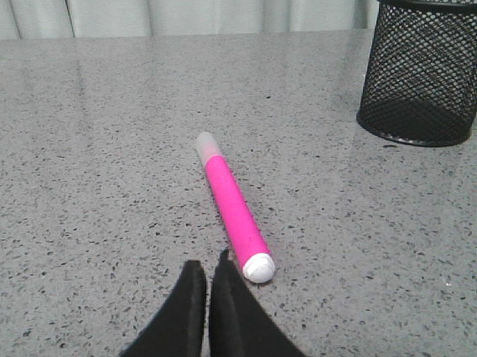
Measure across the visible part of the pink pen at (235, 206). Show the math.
Physical span: about 1.5 cm
Edges: (219, 213), (246, 203)
Apparent span = sqrt((246 - 219)^2 + (213 - 203)^2) = 29 px
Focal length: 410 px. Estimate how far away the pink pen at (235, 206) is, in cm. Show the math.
Depth = focal length * physical span / apparent span = 410 * 1.5 / 29 = 21.2 cm
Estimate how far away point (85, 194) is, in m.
0.253
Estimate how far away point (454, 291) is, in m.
0.184
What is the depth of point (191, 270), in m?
0.104
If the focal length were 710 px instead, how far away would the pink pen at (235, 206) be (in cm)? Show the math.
Depth = focal length * physical span / apparent span = 710 * 1.5 / 29 = 36.7 cm
